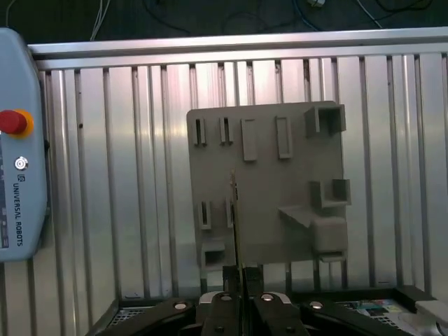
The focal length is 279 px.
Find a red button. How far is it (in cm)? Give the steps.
Position in the image: (12, 122)
Edges: (13, 110), (13, 133)
Size in pixels = 133 − 110 = 23 px
Actual size ≈ 2.7 cm
Distance from the camera = focal length × actual size ÷ size in pixels = 279 × 2.7 ÷ 23 = 32.8 cm
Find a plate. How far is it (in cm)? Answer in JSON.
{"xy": [294, 161], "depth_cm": 37.7}
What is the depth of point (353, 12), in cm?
121.5
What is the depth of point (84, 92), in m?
0.381
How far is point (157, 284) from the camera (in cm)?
38.2
